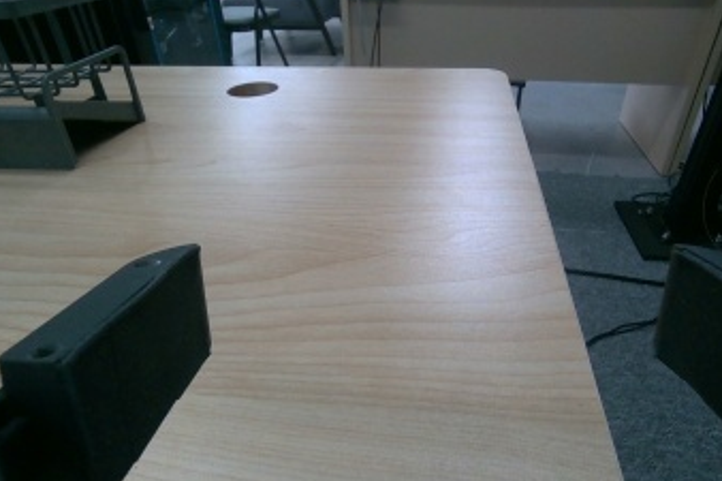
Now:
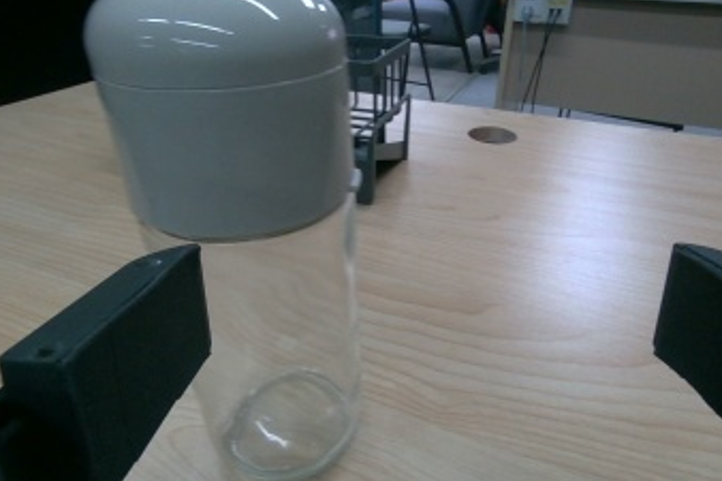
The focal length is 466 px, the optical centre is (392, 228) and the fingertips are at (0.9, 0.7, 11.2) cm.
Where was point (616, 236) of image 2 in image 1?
[329, 162]
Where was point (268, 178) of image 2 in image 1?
out of view
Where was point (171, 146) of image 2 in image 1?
out of view
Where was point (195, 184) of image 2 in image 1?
out of view
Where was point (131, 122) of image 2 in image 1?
out of view
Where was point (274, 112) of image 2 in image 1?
out of view
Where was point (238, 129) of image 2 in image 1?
out of view
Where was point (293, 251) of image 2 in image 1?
out of view
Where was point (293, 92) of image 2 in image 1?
out of view
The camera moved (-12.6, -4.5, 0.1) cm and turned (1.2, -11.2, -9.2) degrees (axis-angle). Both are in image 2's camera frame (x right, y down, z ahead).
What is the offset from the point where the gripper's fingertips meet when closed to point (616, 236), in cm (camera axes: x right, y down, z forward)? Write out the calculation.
Same point in image 1: (329, 162)
Lens distortion: small
Corrected for the turn = (329, 162) rotated by (-1.2, 11.2, 9.2) degrees = (431, 170)
Parallax in x = 431 - 616 = -185 px
Pixels from centre = 431 - 392 = 39 px
Depth = (focal length * move right - pixels from centre * move ahead) / parallax = (466 * (-12.6) - 39 * 0.1) / (-185) = (-5871.6 - 3.9) / (-185) = -5875.5 / (-185) = 31.8 cm
Right of the camera ~ 15.4 cm
Down from the camera ~ 0.6 cm
From the fingertips = (right, down, depth) - fingertips = (15.4, 0.6, 31.8) - (0.9, 0.7, 11.2) = (14.5, -0.1, 20.6) cm
Between the fingers? no
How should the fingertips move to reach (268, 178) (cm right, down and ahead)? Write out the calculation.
Same point in image 1: out of view, so can't triangulate
Depth by eye ~ 12.8 cm
Right of the camera = (x - centre x) * depth / focal length = (268 - 392) * 12.8 / 466 = -3.4 cm
Down from the camera = (y - centre y) * depth / focal length = (178 - 228) * 12.8 / 466 = -1.4 cm
From the fingertips = (right, down, depth) - fingertips = (-3.4, -1.4, 12.8) - (0.9, 0.7, 11.2) = (-4.3, -2.1, 1.6) cm
Between the fingers? no
